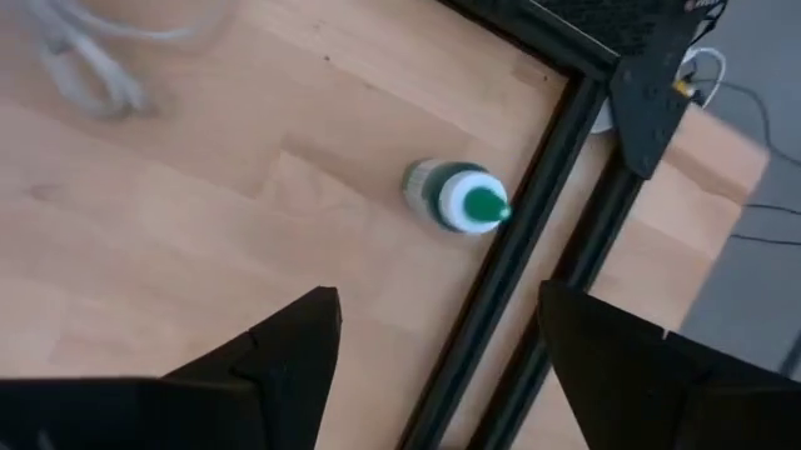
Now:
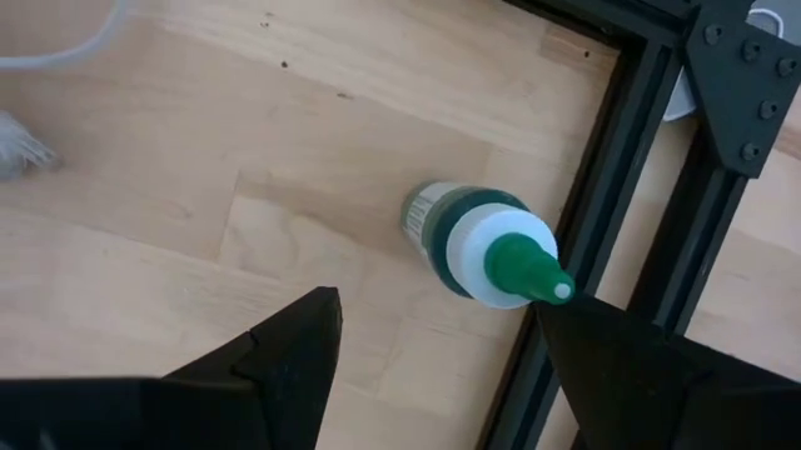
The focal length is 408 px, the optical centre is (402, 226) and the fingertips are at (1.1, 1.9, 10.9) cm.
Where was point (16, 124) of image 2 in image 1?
[126, 75]
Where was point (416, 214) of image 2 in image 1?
[415, 178]
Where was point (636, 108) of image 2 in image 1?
[574, 121]
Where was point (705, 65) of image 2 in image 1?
[621, 97]
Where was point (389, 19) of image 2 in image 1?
[408, 34]
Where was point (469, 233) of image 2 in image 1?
[456, 185]
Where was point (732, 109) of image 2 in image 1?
[637, 130]
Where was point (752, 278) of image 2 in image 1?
[643, 253]
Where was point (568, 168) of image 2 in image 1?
[524, 158]
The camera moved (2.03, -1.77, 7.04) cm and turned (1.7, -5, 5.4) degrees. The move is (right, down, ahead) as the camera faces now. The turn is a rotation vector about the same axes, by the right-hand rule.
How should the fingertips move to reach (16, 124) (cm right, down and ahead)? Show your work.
In image 1: (126, 75)
Lens distortion: small
With the camera's turn undone = (126, 75) rotated by (-1.7, 5, -5.4) degrees = (166, 119)
Disparity in x = 166 − 16 = 150 px
Pixels from centre = 166 − 402 = -236 px
Depth = (focal length × move right − pixels from centre × move ahead) ÷ disparity = (408 × 2.03 − (-236) × 7.04) ÷ 150 = (828.24 − (-1661.44)) ÷ 150 = 2489.68 ÷ 150 = 16.6 cm
Right of the camera ≈ -15.9 cm
Down from the camera ≈ -4.2 cm
From the fingertips = (right, down, depth) − fingertips = (-15.9, -4.2, 16.6) − (1.1, 1.9, 10.9) = (-17.0, -6.1, 5.7) cm
Between the fingers? no
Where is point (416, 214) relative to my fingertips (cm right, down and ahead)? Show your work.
In image 1: (415, 178)
Lens distortion: small
With the camera's turn undone = (415, 178) rotated by (-1.7, 5, -5.4) degrees = (447, 187)
Disparity in x = 447 − 416 = 31 px
Pixels from centre = 447 − 402 = 45 px
Depth = (focal length × move right − pixels from centre × move ahead) ÷ disparity = (408 × 2.03 − 45 × 7.04) ÷ 31 = (828.24 − 316.8) ÷ 31 = 511.44 ÷ 31 = 16.5 cm
Right of the camera = (x − centre x) × depth ÷ focal length = (416 − 402) × 16.5 ÷ 408 = 0.6 cm
Down from the camera = (y − centre y) × depth ÷ focal length = (214 − 226) × 16.5 ÷ 408 = -0.5 cm
From the fingertips = (right, down, depth) − fingertips = (0.6, -0.5, 16.5) − (1.1, 1.9, 10.9) = (-0.5, -2.4, 5.6) cm
Between the fingers? no
